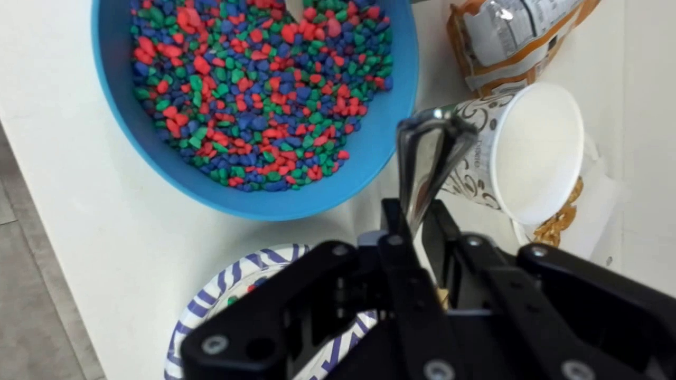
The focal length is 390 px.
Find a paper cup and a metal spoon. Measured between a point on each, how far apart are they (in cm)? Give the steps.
Paper cup: at (515, 174), depth ≈ 24.3 cm
Metal spoon: at (435, 135), depth ≈ 14.4 cm
Offset in the image plane ≈ 7.5 cm
Depth offset = 24.3 - 14.4 = 9.9 cm
Distance = √(offset in the image plane² + depth offset²) = √(7.5² + 9.9²) = 12.4 cm
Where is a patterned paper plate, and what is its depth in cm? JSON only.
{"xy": [245, 275], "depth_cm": 24.3}
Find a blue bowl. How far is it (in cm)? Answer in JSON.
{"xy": [289, 205], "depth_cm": 22.5}
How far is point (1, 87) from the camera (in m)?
0.203
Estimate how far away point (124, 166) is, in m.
0.234
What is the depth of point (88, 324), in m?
0.239
